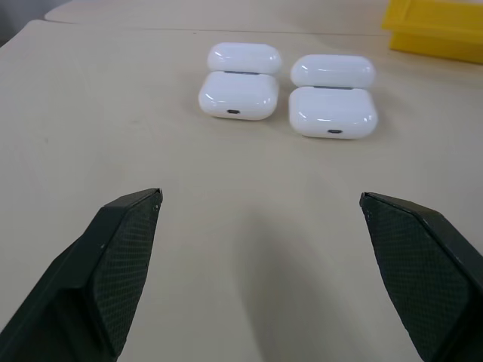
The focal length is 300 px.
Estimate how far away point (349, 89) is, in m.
0.19
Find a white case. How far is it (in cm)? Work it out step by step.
Position in the image: (322, 112)
Edges: (289, 111), (377, 115)
Size in the image = sqrt((377 - 289)^2 + (115 - 111)^2) = 88 px
Actual size ≈ 5.1 cm
Depth = focal length * actual size / size in the image = 300 * 5.1 / 88 = 17.4 cm
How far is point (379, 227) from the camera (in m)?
0.09
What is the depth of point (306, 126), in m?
0.18
